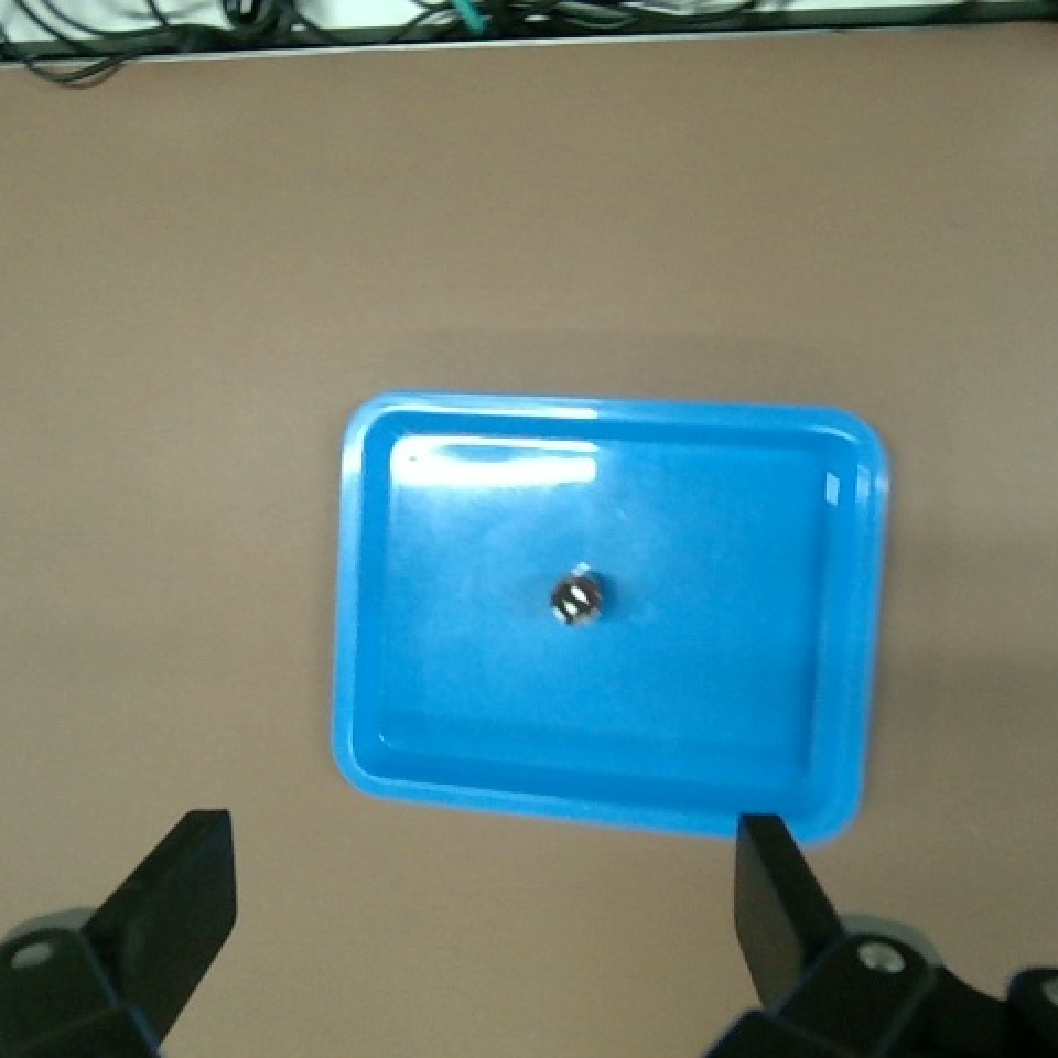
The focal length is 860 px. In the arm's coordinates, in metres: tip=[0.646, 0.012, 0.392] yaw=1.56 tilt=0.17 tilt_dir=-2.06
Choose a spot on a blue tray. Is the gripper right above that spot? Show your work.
Blue tray: at (686, 704)
Spot straight below the gripper: (615, 626)
Offset right in the image ≈ 0.046 m
Offset up in the image ≈ -0.051 m
Image right, in the arm's axes = (cos(yaw), sin(yaw)) = (cos(1.56), sin(1.56)) = (0.011, 1.000)
Image up, in the arm's axes = (-sin(yaw), cos(yaw)) = (-1.000, 0.011)
Move = offset right · image right + offset up · image up = 0.046 · (0.011, 1.000) + (-0.051) · (-1.000, 0.011) = (0.052, 0.045) m
New position = tip + move = (0.646, 0.012) + (0.052, 0.045) = (0.698, 0.057) m
Length of the move = √(0.052² + 0.045²) = 0.069 m
Lined up (within 0.02 m)? 0.069 ≥ 0.02, so no
